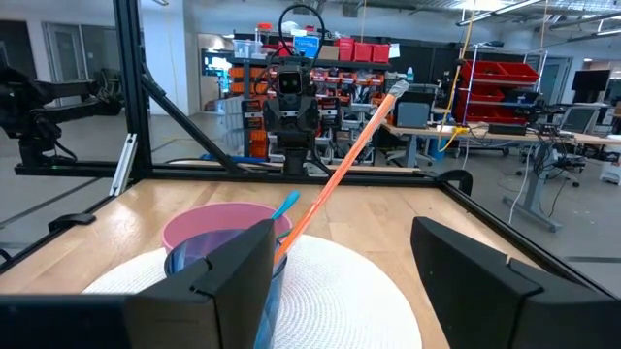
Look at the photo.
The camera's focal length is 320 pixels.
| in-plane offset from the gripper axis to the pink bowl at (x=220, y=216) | left by 5 inches and down by 6 inches |
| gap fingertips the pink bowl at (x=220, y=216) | 14 inches |
